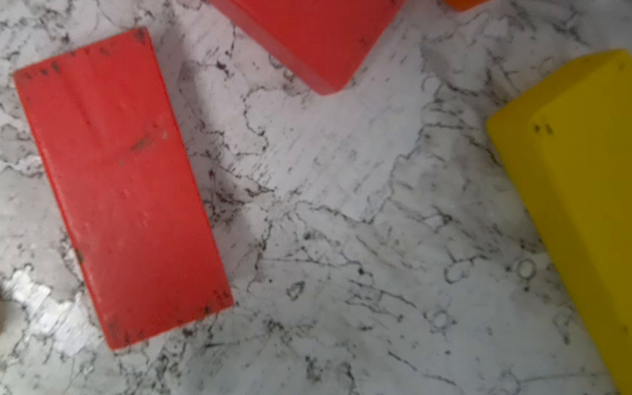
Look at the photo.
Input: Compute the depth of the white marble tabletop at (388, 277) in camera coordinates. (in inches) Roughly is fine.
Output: 5 inches
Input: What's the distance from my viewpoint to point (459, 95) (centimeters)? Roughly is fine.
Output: 12 centimeters
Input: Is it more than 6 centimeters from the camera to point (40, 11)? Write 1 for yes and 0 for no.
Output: 1
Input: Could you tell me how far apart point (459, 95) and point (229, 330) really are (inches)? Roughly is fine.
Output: 3 inches
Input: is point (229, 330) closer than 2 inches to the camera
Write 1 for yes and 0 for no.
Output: 0
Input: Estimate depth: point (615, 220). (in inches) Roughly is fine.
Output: 5 inches
